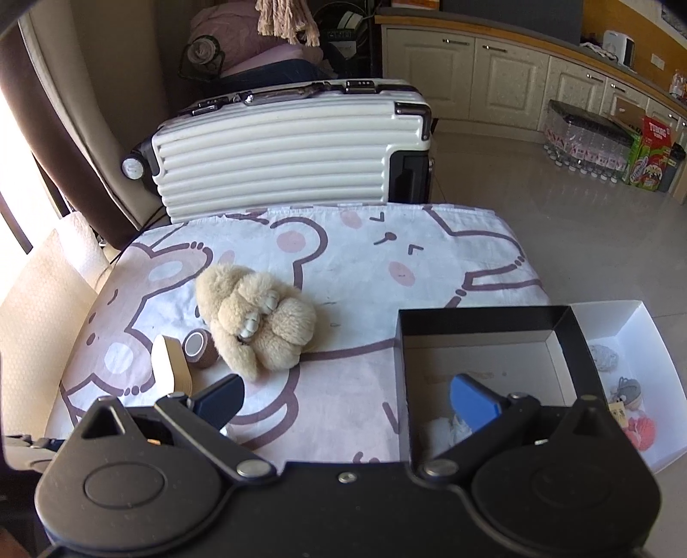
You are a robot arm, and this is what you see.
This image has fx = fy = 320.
The oval wooden block at (169, 363) to point (291, 407), how far? Report lengths in millimeters. 140
If you measured straight from the white ribbed suitcase at (292, 146) to the brown tape roll at (200, 348) with a ruler, what would you get? Report lengths in millimeters. 321
If I'm looking through this camera, how far away is the oval wooden block at (169, 363)? Report lengths in millimeters. 300
what is distance between the beige plush toy at (258, 319) and the black box at (402, 326)
Report lengths in millimeters. 142
Please tell me the depth of the black box at (402, 326) as seen from the camera. Report lengths in millimeters. 281
What's nearer the camera in this picture, point (451, 244) or the beige plush toy at (258, 319)? beige plush toy at (258, 319)
How far back from the lens is the brown tape roll at (200, 348)? Report lengths in millimeters. 325
What's the distance to the white ribbed suitcase at (292, 146) from the camera position? Report lengths in millimeters. 445
